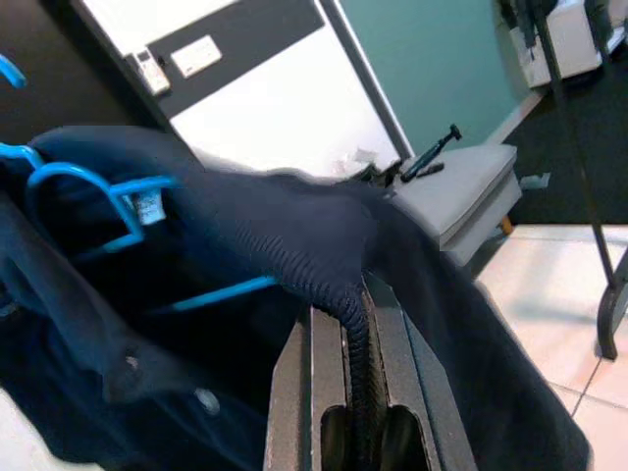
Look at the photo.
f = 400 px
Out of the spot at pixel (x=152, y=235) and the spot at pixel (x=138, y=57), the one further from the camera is the spot at pixel (x=138, y=57).
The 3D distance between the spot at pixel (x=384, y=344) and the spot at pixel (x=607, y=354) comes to 1124 millimetres.
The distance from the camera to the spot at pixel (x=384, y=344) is 76 millimetres.
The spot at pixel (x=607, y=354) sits 932 millimetres from the camera.
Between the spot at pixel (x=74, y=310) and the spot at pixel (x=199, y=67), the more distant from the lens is the spot at pixel (x=199, y=67).
